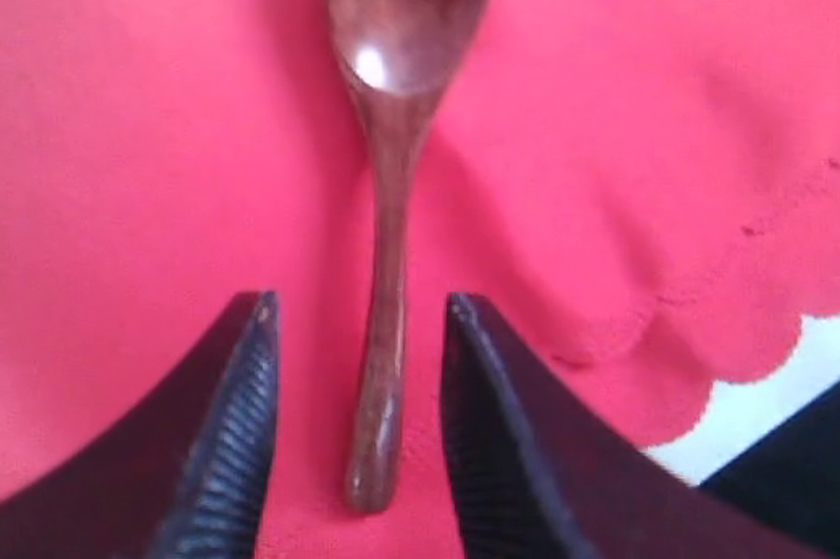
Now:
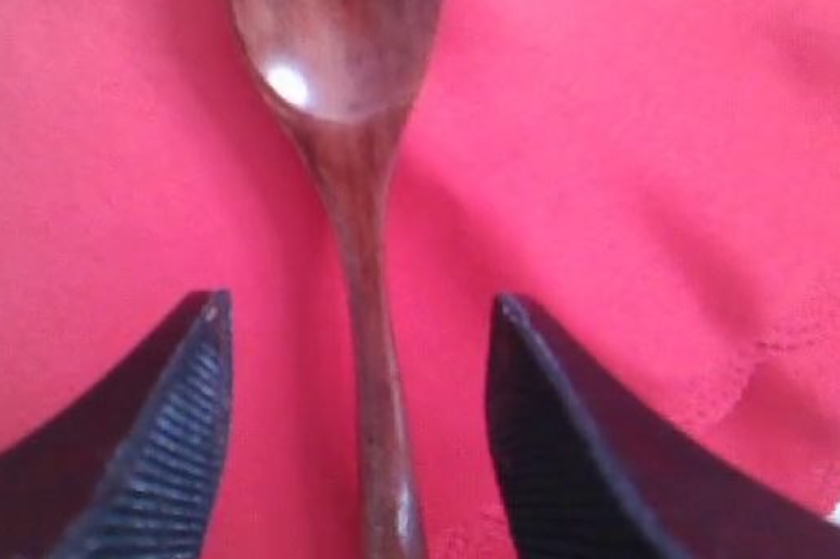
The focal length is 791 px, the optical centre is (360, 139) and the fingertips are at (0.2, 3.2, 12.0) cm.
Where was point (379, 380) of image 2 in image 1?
[390, 298]
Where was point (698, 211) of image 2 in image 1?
[630, 195]
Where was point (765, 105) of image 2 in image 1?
[687, 122]
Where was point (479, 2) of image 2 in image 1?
[502, 17]
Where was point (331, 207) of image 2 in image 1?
[376, 159]
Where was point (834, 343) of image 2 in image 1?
[709, 303]
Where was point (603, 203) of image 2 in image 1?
[566, 180]
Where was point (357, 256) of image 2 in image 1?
[389, 200]
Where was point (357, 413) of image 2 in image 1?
[368, 326]
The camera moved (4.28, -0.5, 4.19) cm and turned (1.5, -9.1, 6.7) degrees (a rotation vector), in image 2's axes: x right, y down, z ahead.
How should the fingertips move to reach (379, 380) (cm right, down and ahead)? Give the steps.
In image 1: (390, 298)
Lens distortion: small
Without the rotation = (390, 298) rotated by (-1.5, 9.1, -6.7) degrees = (538, 311)
Shift in x = 538 − 379 = 159 px
Pixels from centre = 538 − 360 = 178 px
Depth = (focal length × move right − pixels from centre × move ahead) / shift = (791 × 4.28 − 178 × 4.19) / 159 = (3385.48 − 745.82) / 159 = 2639.66 / 159 = 16.6 cm
Right of the camera = (x − centre x) × depth / focal length = (379 − 360) × 16.6 / 791 = 0.4 cm
Down from the camera = (y − centre y) × depth / focal length = (380 − 139) × 16.6 / 791 = 5.1 cm
Offset = (right, down, depth) − fingertips = (0.4, 5.1, 16.6) − (0.2, 3.2, 12.0) = (0.2, 1.9, 4.6) cm
Between the fingers? no
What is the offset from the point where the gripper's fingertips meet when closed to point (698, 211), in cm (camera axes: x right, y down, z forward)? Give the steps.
In image 1: (630, 195)
Lens distortion: small
Without the rotation = (630, 195) rotated by (-1.5, 9.1, -6.7) degrees = (786, 179)
Shift in x = 786 − 698 = 88 px
Pixels from centre = 786 − 360 = 426 px
Depth = (focal length × move right − pixels from centre × move ahead) / shift = (791 × 4.28 − 426 × 4.19) / 88 = (3385.48 − 1784.94) / 88 = 1600.54 / 88 = 18.2 cm
Right of the camera = (x − centre x) × depth / focal length = (698 − 360) × 18.2 / 791 = 7.8 cm
Down from the camera = (y − centre y) × depth / focal length = (211 − 139) × 18.2 / 791 = 1.7 cm
Offset = (right, down, depth) − fingertips = (7.8, 1.7, 18.2) − (0.2, 3.2, 12.0) = (7.6, -1.5, 6.2) cm
Between the fingers? no
